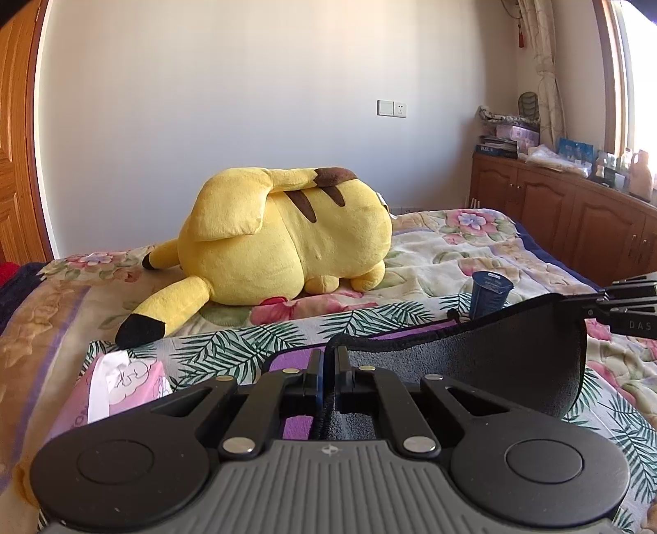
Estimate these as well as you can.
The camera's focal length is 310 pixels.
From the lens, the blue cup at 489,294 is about 39.4 centimetres away.
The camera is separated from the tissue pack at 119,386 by 21.6 centimetres.
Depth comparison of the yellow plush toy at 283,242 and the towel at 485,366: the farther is the yellow plush toy.
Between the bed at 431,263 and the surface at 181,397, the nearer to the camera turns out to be the surface at 181,397.
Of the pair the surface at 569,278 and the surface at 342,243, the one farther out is the surface at 569,278.
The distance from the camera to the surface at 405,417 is 7.0 centimetres.
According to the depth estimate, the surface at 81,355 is 32.7 centimetres from the camera.
